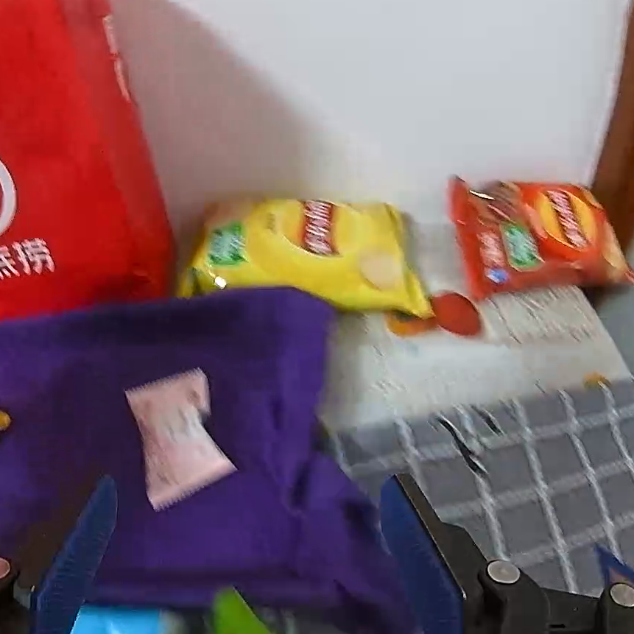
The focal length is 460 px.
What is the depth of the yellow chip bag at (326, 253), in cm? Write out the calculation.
Physical span ≈ 16.0 cm
Endpoints: (201, 242), (405, 260)
Span in pixels = √((405 - 201)² + (260 - 242)²) = 205 px
Depth = focal length × physical span / span in pixels = 460 × 16.0 / 205 = 35.9 cm
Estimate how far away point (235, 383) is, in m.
0.30
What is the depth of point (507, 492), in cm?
23.7
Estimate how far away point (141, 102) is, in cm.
31.3
